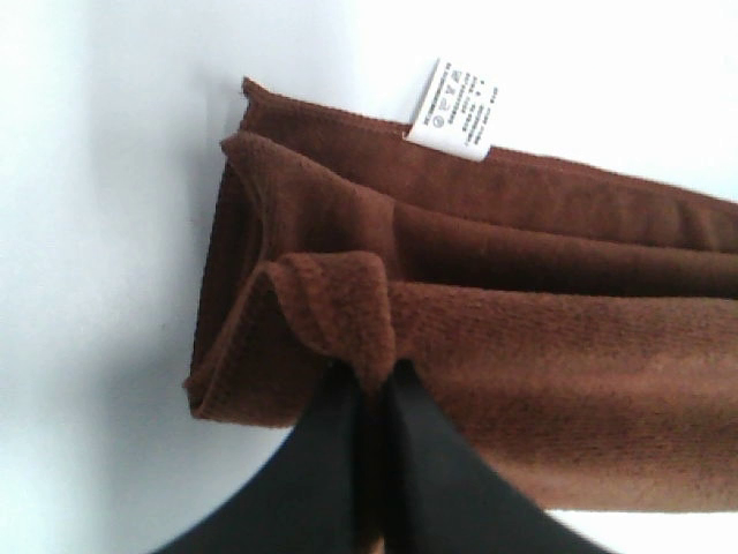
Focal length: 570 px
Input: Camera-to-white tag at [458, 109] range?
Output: Looks like 193 mm.
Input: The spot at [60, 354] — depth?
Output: Roughly 159 mm from the viewpoint.
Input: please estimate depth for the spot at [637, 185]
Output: 210 mm from the camera.
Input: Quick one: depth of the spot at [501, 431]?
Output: It's roughly 130 mm from the lens.
